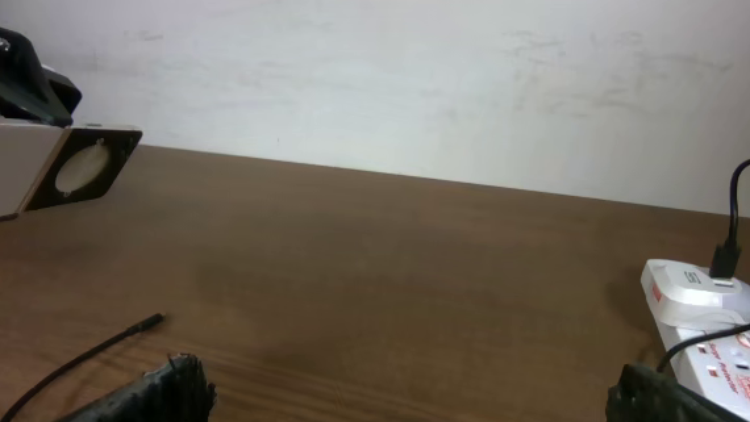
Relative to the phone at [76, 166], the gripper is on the right.
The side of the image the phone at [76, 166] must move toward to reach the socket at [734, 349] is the right.
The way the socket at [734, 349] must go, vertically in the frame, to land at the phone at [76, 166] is up.
